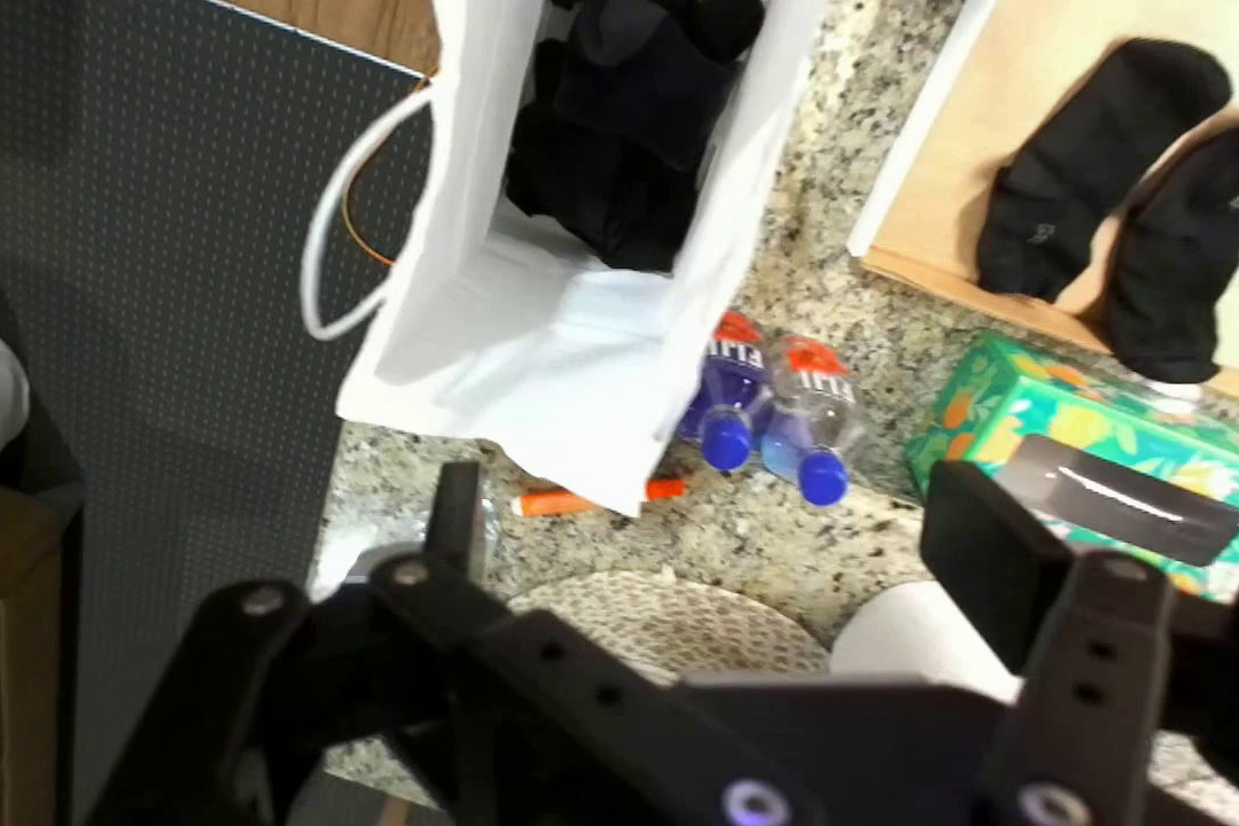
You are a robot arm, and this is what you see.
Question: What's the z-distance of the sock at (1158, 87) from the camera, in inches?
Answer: ~21.6 in

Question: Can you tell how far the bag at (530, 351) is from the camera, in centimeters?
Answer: ~48.9 cm

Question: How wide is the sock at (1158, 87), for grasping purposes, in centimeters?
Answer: ~7.6 cm

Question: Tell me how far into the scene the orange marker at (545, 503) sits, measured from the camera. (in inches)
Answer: ~24.6 in

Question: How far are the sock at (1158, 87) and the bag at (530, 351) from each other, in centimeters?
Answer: ~44.8 cm

